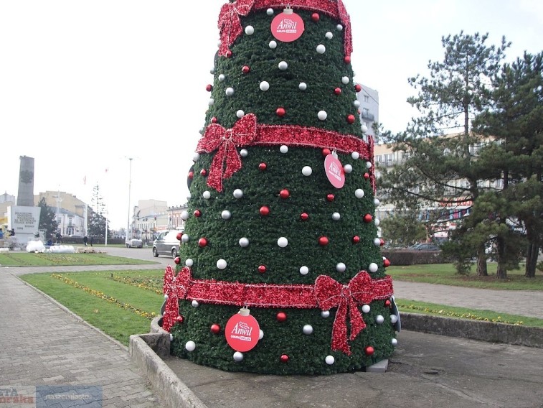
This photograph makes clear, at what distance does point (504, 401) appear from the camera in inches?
171

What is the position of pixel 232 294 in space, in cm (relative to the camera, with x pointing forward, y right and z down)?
(518, -44, 103)

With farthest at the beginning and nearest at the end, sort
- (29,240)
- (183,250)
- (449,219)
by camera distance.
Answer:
1. (29,240)
2. (449,219)
3. (183,250)

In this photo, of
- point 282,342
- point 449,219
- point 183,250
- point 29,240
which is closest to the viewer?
point 282,342

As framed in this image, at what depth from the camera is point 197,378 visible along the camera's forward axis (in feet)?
16.3

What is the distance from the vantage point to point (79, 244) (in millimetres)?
65433

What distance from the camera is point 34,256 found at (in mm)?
30736

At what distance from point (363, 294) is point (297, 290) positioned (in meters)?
0.83

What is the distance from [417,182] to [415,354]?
1692cm

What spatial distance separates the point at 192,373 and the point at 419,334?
13.8 feet

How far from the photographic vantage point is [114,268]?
22.5 metres

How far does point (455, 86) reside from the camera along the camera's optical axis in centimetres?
2158

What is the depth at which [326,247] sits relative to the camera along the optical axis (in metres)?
5.26

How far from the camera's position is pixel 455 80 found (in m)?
21.9

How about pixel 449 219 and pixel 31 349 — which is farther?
pixel 449 219

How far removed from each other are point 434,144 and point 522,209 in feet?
16.5

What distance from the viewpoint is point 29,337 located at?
7.57 meters

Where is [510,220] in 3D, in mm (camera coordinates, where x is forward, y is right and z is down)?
(19737, 10436, 705)

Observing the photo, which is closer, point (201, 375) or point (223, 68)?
point (201, 375)

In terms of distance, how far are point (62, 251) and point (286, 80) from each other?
33.2 metres

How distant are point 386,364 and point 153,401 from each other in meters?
2.67

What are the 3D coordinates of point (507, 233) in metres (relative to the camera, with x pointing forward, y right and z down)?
(18.59, 9.71, 1.20)

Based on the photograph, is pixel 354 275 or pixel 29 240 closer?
pixel 354 275
